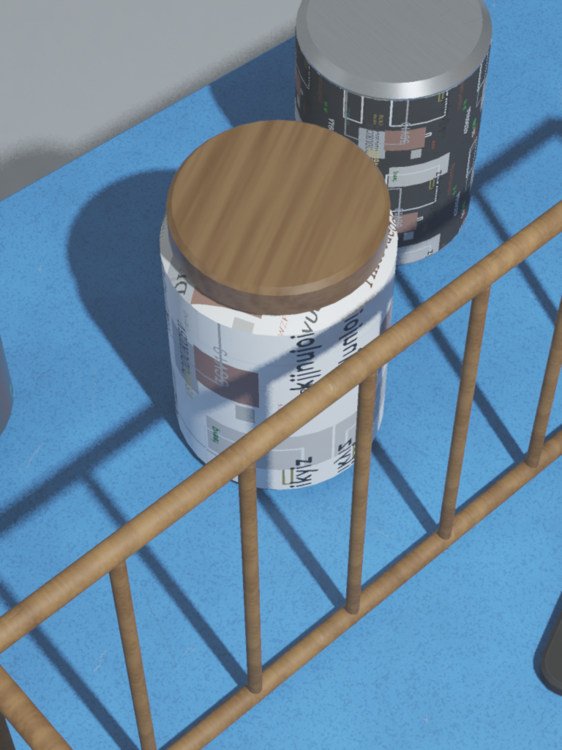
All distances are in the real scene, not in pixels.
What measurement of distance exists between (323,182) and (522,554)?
6.55 inches

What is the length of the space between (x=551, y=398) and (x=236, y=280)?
0.432ft

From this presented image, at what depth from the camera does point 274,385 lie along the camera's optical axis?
615 mm

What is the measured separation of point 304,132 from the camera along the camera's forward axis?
2.009 feet

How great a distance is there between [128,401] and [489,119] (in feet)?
0.69

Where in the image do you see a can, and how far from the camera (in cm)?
[401,100], 65.2 cm

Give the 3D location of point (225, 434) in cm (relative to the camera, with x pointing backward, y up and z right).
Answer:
(-65.2, -2.2, -2.1)

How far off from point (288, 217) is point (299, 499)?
0.437ft

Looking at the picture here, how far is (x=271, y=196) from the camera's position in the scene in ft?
1.96

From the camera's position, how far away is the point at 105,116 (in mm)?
1667

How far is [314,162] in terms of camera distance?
0.60 m

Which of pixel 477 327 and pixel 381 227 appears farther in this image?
pixel 381 227

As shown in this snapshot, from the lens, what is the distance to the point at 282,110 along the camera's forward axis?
31.04 inches

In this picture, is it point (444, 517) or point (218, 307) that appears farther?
point (444, 517)

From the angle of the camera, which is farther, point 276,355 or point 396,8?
point 396,8

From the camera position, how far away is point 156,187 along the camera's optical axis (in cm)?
76.5

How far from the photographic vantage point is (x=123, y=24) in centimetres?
173.1

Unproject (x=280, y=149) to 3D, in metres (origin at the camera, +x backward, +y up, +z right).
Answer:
(-0.608, 0.077, 0.000)
